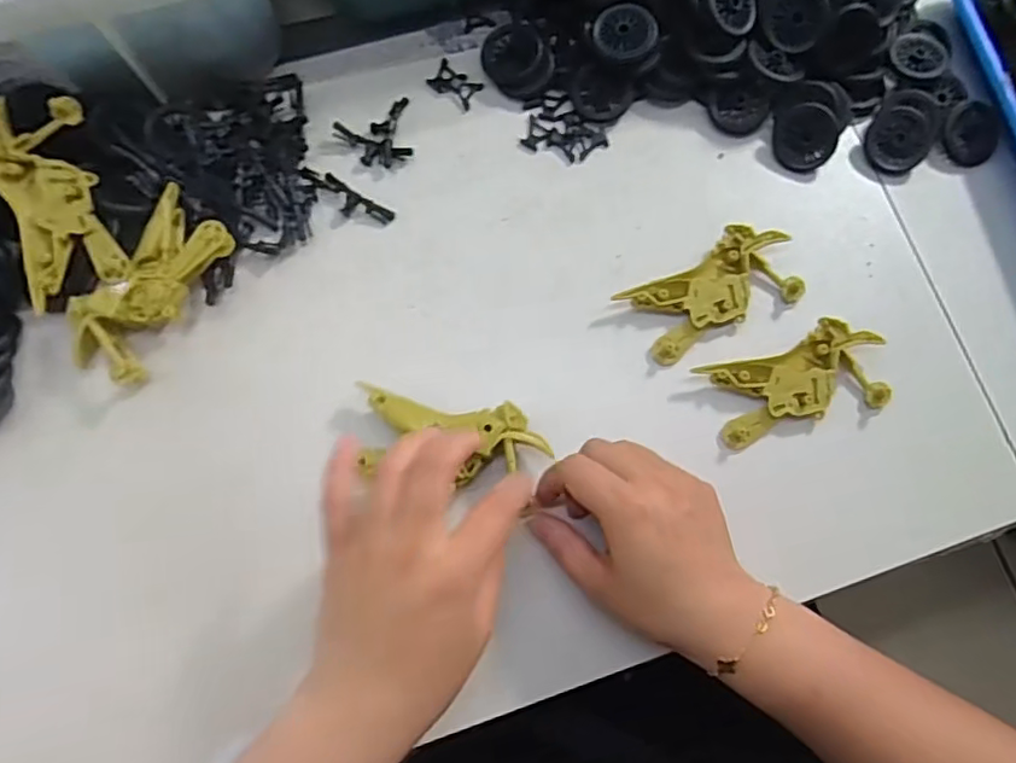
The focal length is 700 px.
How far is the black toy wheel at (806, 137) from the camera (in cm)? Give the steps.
Opposite edges: (807, 102), (807, 173)
Physical size ≈ 4.4 cm
Apparent size = 173 − 102 = 71 px
Depth = focal length × physical size ÷ apparent size = 700 × 4.4 ÷ 71 = 43.4 cm
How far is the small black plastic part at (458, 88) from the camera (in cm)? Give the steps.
Opposite edges: (427, 78), (470, 109)
Physical size ≈ 3.3 cm
Apparent size = √((470 − 427)² + (109 − 78)²) = 53 px
Depth = focal length × physical size ÷ apparent size = 700 × 3.3 ÷ 53 = 43.6 cm
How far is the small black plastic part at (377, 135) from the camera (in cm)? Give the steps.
Opposite edges: (333, 130), (409, 102)
Physical size ≈ 4.8 cm
Apparent size = √((409 − 333)² + (130 − 102)²) = 81 px
Depth = focal length × physical size ÷ apparent size = 700 × 4.8 ÷ 81 = 41.5 cm
